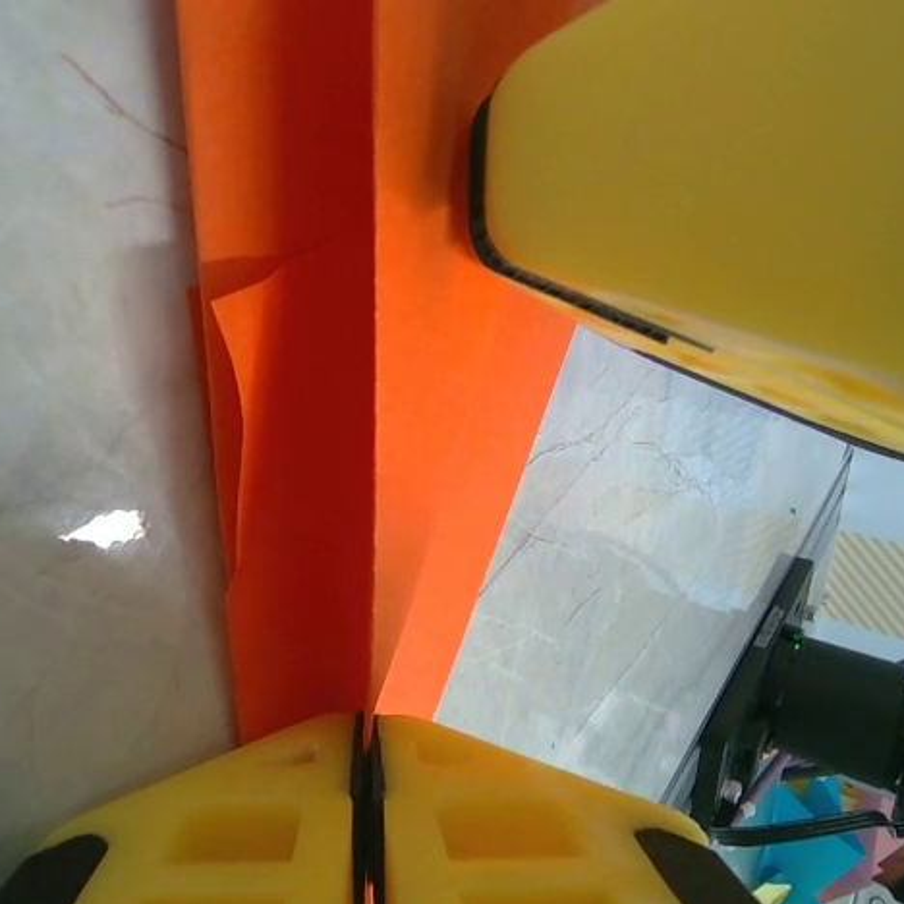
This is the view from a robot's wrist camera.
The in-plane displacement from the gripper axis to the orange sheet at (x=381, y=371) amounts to 0.1 in to the right and 1.8 in up.
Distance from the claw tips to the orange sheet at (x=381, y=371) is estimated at 1.8 in.
